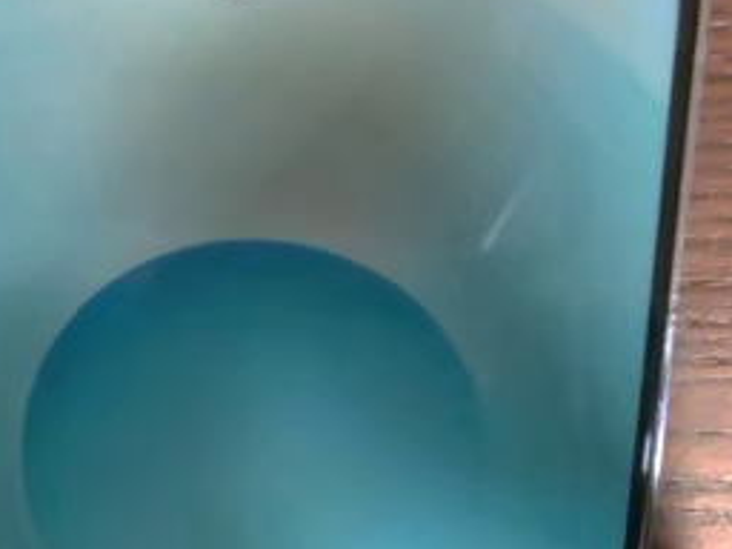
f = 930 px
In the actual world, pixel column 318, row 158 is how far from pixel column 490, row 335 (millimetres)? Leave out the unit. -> 22
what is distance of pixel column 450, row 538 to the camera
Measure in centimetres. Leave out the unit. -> 8.7
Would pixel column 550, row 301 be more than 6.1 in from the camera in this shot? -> no
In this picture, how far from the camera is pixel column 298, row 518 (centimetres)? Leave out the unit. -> 8.5
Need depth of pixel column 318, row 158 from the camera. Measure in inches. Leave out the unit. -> 3.1
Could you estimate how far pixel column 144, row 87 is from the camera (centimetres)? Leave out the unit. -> 7.5
